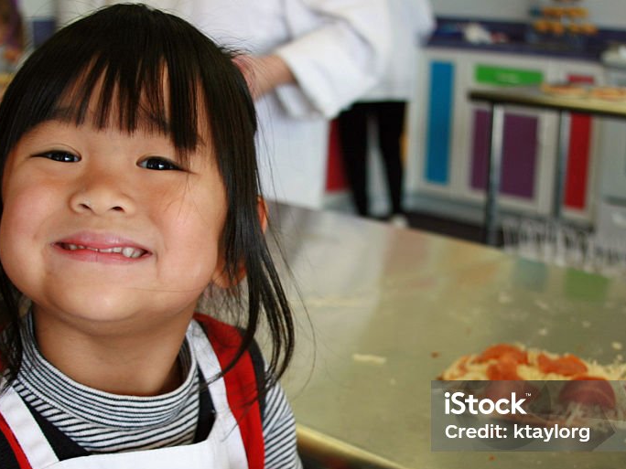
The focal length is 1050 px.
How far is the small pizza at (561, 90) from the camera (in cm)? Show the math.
Endpoints: (541, 88), (586, 90)
Physical span ≈ 15.9 cm
Span in pixels = sqrt((586 - 541)^2 + (90 - 88)^2) = 45 px
Distance = focal length * physical span / span in pixels = 1050 * 15.9 / 45 = 371.0 cm
